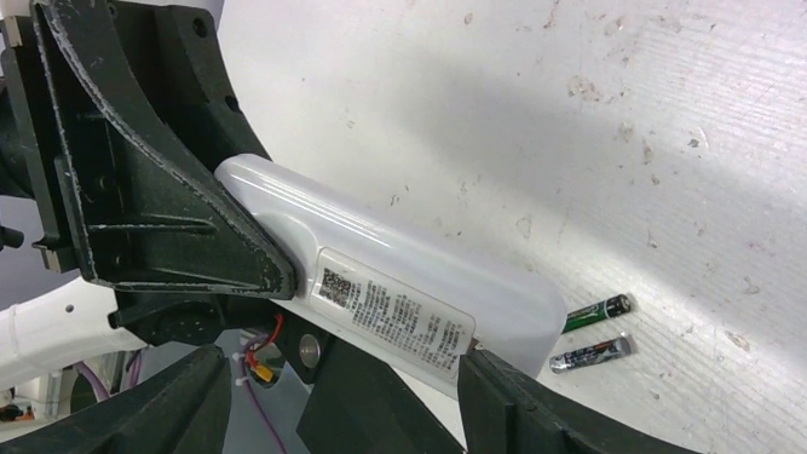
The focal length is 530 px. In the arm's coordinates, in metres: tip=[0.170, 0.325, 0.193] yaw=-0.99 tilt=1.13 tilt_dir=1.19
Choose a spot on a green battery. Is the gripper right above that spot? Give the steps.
Green battery: at (612, 308)
Spot straight below the gripper: (411, 345)
Offset right in the image ≈ -0.005 m (as if seen from straight overhead; perspective puts the point's pixel right of the landing spot)
Offset up in the image ≈ 0.005 m
Image right, in the arm's axes = (cos(yaw), sin(yaw)) = (cos(-0.99), sin(-0.99)) = (0.549, -0.836)
Image up, in the arm's axes = (-sin(yaw), cos(yaw)) = (0.836, 0.549)
Move = offset right × image right + offset up × image up = -0.005 × (0.549, -0.836) + 0.005 × (0.836, 0.549) = (0.001, 0.007) m
Target = tip + move = (0.170, 0.325) + (0.001, 0.007) = (0.171, 0.332) m
Distance to move = √(0.001² + 0.007²) = 0.007 m
Lined up (within 0.02 m)? 0.007 < 0.02, so yes
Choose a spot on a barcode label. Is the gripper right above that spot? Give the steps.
Barcode label: at (391, 314)
Spot straight below the gripper: (411, 345)
Offset right in the image ≈ -0.004 m
Offset up in the image ≈ 0.010 m
Image right, in the arm's axes = (cos(yaw), sin(yaw)) = (cos(-0.99), sin(-0.99)) = (0.549, -0.836)
Image up, in the arm's axes = (-sin(yaw), cos(yaw)) = (0.836, 0.549)
Move = offset right × image right + offset up × image up = -0.004 × (0.549, -0.836) + 0.010 × (0.836, 0.549) = (0.006, 0.009) m
Target = tip + move = (0.170, 0.325) + (0.006, 0.009) = (0.176, 0.334) m
Distance to move = √(0.006² + 0.009²) = 0.011 m
Lined up (within 0.02 m)? 0.011 < 0.02, so yes
